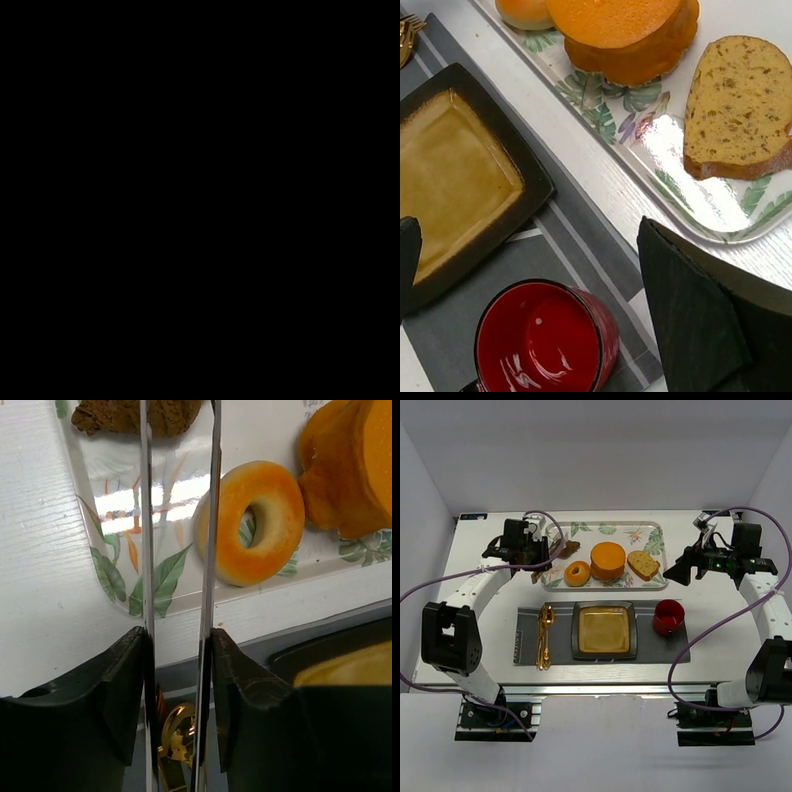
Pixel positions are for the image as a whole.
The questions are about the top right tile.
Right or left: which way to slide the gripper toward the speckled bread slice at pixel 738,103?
right
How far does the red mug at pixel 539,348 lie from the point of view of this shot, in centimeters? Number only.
33.2
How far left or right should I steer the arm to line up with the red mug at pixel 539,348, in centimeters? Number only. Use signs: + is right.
+0.1
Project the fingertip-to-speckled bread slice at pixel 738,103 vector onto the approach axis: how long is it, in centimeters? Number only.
16.9
